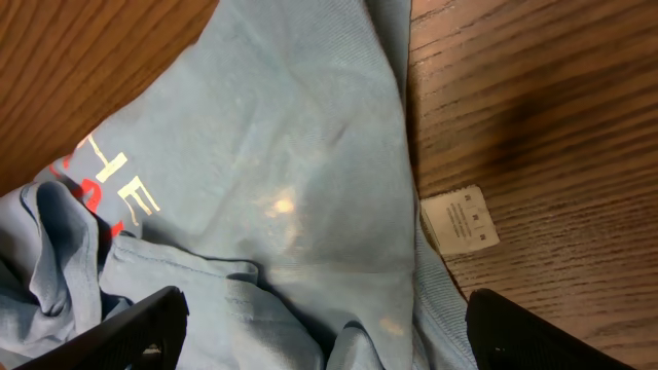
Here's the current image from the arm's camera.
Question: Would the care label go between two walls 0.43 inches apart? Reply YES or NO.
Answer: NO.

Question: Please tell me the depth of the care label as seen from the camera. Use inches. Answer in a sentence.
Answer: The depth is 5.4 inches.

